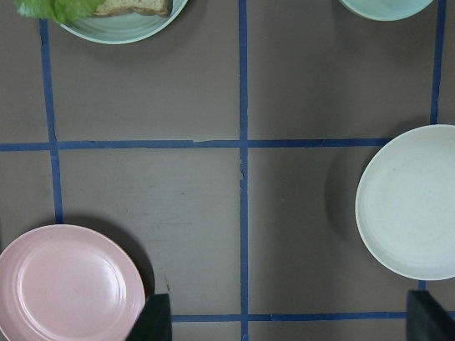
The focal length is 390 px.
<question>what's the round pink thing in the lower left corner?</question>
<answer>a pink plate</answer>
<question>How far forward along the gripper's axis does the cream plate @ (436,202) sit relative to the gripper's fingertips? Give it in millimeters.</question>
<answer>345 mm</answer>
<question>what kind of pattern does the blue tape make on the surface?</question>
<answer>the blue tape makes a grid of straight lines crossing each other.</answer>
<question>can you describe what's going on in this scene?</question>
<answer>several pieces of round dishware sit on a grey-brown surface marked with blue tape lines, including a pink plate at the lower left and a white one on the right. at the top left, a pale green plate has bread and something leafy and green on it. dark gripper fingers poke in at the bottom edge.</answer>
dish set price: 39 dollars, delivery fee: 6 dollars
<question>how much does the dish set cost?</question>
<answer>39 dollars</answer>
